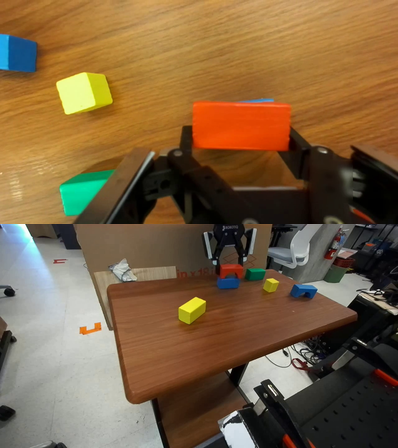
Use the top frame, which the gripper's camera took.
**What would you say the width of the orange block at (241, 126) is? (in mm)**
Close to 31 mm.

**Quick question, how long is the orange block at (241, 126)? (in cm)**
Approximately 6.3 cm.

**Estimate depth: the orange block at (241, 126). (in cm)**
That's 14.8 cm.

